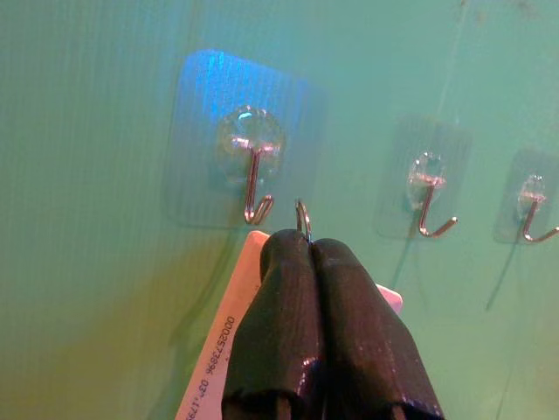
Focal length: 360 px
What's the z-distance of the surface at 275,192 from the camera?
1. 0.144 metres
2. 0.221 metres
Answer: 1
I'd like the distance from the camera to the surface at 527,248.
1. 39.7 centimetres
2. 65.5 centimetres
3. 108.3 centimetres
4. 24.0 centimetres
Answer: 4
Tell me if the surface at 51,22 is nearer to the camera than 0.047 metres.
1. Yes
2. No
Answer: 2
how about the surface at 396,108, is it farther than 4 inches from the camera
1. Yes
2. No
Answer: 1
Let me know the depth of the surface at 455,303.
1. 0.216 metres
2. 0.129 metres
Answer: 1
